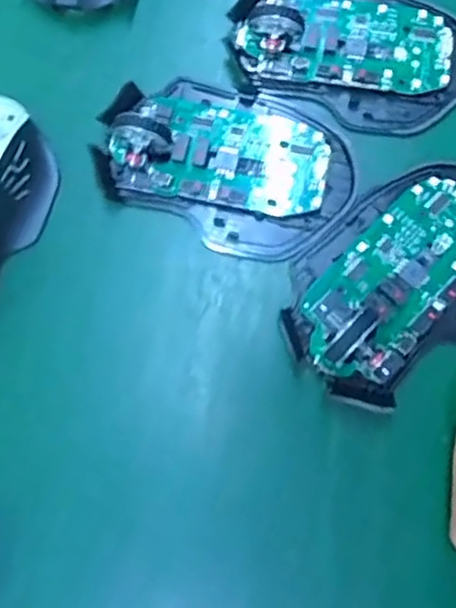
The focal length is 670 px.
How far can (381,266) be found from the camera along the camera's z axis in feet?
0.954

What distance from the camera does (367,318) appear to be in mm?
275

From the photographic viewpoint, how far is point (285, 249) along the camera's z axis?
0.299 metres

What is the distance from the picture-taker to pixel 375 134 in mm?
302

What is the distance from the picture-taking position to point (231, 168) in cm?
29.2

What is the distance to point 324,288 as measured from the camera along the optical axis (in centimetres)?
29.0

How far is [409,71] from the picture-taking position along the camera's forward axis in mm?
300

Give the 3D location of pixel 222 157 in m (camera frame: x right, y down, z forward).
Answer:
(-0.002, -0.067, 0.294)

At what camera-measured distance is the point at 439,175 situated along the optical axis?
295 millimetres

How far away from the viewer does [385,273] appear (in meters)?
0.290
